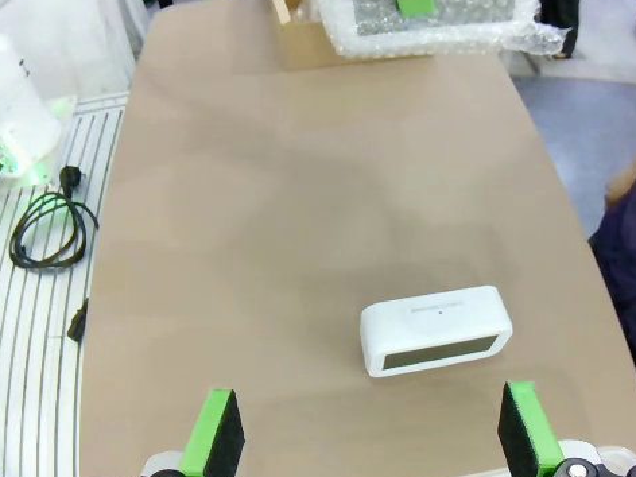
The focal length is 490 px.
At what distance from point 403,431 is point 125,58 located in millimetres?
2047

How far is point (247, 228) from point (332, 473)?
0.288 metres

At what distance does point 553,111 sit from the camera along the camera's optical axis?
1981mm

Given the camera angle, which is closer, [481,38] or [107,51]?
[481,38]

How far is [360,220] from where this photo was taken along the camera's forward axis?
56.7 cm

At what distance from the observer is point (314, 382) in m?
0.464

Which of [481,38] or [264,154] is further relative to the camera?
[264,154]

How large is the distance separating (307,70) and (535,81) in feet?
5.882

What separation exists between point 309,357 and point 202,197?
0.803ft

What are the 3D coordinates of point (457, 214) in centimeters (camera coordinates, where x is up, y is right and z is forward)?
(2.9, 16.6, 56.8)

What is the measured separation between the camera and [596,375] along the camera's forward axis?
44.9 centimetres

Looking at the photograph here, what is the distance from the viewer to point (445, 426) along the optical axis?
43.3cm

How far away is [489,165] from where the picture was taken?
612mm

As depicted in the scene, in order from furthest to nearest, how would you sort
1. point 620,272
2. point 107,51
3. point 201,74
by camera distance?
point 107,51
point 201,74
point 620,272

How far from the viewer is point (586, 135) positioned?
1.901 meters

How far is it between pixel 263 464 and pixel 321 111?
0.465 metres

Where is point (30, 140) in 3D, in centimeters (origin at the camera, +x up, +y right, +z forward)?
(18.2, -53.1, 78.5)

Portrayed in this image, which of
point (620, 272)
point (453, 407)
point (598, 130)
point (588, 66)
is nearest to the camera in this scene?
point (453, 407)

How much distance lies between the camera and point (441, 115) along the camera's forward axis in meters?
0.665

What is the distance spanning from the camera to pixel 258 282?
0.526 meters

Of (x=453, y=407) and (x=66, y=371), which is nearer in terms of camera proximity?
(x=453, y=407)

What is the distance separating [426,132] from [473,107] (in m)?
0.097

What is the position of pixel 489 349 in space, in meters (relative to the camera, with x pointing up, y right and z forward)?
(-0.106, 0.164, 0.442)
